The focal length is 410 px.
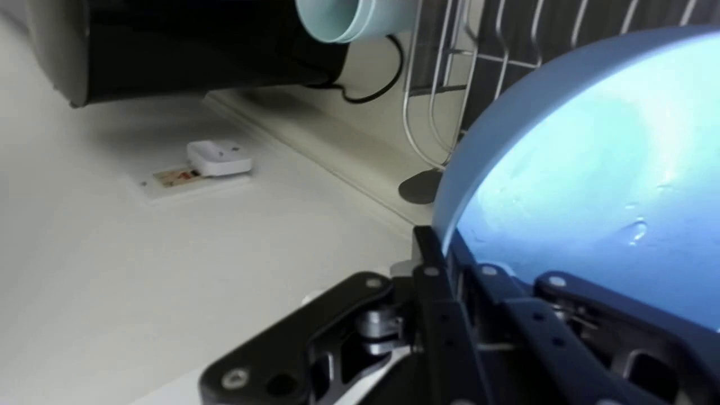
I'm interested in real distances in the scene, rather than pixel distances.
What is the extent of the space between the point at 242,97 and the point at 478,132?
0.568m

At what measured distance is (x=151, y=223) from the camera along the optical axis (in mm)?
387

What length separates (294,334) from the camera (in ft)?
0.319

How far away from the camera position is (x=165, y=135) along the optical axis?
0.542 m

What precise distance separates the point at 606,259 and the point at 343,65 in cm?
47.0

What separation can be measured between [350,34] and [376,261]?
0.211 metres

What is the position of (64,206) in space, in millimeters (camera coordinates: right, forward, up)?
(-279, 387, -2)

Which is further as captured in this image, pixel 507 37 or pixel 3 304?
pixel 507 37

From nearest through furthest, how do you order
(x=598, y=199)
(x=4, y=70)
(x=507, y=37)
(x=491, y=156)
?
(x=491, y=156), (x=598, y=199), (x=507, y=37), (x=4, y=70)

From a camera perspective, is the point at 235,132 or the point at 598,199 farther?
the point at 235,132

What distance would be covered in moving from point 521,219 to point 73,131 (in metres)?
0.546

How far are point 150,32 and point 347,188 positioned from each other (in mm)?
253

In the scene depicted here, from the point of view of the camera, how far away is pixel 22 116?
0.522 m

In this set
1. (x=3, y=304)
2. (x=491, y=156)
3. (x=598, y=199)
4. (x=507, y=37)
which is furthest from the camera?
(x=507, y=37)

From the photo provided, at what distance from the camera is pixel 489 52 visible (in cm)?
38.3

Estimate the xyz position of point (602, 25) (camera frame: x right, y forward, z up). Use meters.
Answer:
(0.177, 0.305, 0.133)

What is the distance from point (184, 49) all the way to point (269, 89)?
265 millimetres

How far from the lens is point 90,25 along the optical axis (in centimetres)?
34.6

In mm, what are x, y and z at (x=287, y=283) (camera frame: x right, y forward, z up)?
(-64, 350, -67)

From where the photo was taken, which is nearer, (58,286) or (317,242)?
(58,286)

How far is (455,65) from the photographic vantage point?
402 millimetres

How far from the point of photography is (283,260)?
37.3 centimetres

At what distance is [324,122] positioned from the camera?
0.593 meters
